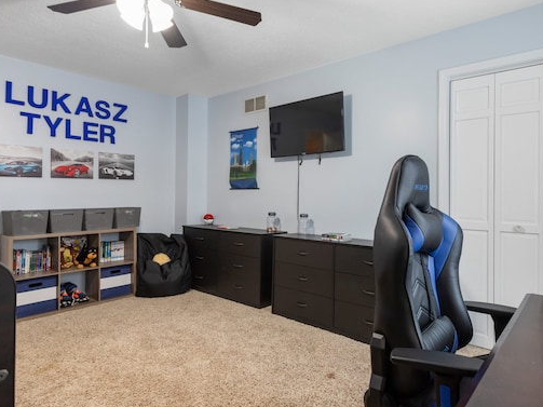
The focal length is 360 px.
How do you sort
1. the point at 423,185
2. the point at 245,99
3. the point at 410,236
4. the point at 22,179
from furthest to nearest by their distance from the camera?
1. the point at 245,99
2. the point at 22,179
3. the point at 423,185
4. the point at 410,236

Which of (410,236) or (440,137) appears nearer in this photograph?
(410,236)

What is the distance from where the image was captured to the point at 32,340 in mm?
2927

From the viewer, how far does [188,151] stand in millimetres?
4767

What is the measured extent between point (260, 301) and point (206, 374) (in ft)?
4.74

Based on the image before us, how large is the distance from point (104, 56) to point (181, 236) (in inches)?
83.6

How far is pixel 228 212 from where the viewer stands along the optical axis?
15.4 feet

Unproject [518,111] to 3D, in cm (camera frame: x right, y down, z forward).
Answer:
(181, -67, 249)

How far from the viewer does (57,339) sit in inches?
116

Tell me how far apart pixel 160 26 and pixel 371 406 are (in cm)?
225

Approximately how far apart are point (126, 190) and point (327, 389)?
11.3 feet

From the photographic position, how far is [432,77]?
289 cm

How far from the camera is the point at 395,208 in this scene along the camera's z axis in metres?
1.22

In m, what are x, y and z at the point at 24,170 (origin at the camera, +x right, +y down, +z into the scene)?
(-2.46, -0.33, 3.76)

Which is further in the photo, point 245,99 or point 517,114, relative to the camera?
point 245,99

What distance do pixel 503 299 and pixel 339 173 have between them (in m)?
1.76

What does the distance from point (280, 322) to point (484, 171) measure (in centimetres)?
217

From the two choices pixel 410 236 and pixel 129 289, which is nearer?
pixel 410 236

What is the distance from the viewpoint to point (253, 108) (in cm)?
434

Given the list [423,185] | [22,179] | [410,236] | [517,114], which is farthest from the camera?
[22,179]

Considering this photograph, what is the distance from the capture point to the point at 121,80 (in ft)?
14.2

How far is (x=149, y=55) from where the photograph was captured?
11.6 feet

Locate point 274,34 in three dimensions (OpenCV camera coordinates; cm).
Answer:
(3, -141, 300)
